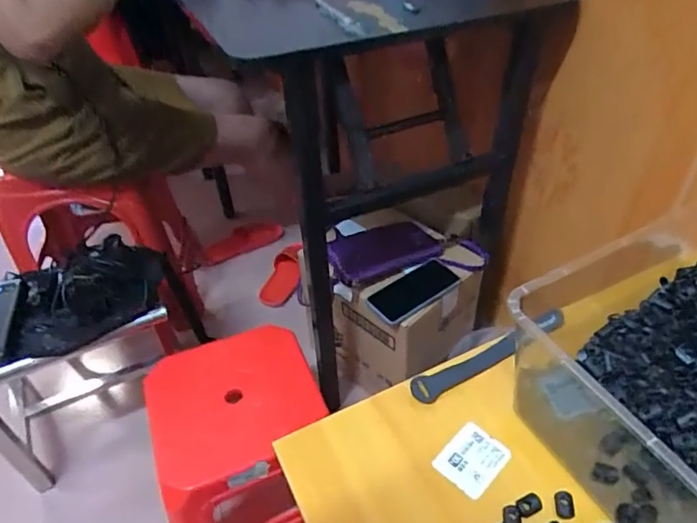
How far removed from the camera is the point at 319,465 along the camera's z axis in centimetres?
47.6

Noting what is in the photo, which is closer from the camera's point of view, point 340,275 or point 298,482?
point 298,482

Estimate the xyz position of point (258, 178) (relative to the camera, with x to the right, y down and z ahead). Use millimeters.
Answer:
(-243, -227, 1453)

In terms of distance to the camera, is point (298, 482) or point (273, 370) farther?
point (273, 370)

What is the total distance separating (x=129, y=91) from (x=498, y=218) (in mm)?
788

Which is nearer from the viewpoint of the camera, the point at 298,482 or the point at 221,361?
the point at 298,482

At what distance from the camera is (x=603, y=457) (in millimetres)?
445

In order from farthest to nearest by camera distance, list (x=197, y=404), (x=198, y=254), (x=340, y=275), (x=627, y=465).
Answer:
(x=198, y=254)
(x=340, y=275)
(x=197, y=404)
(x=627, y=465)

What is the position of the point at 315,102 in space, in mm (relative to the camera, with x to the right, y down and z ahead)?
(-53, -261, 865)

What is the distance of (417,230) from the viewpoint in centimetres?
102.5

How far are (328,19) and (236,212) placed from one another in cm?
97.7

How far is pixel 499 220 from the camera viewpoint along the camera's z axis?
1.106 meters

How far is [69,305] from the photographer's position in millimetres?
855

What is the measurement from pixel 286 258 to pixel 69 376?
57.9 cm

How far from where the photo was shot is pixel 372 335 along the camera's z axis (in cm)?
101.6

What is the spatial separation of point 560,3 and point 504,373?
0.497 meters

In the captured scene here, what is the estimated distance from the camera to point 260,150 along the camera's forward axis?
1.342 metres

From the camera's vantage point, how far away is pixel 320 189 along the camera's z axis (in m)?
1.421

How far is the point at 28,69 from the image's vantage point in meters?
0.863

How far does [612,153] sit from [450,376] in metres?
0.660

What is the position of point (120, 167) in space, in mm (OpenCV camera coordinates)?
(-436, -181, 1043)

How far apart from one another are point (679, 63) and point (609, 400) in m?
0.748

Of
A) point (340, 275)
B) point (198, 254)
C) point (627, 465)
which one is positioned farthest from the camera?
point (198, 254)
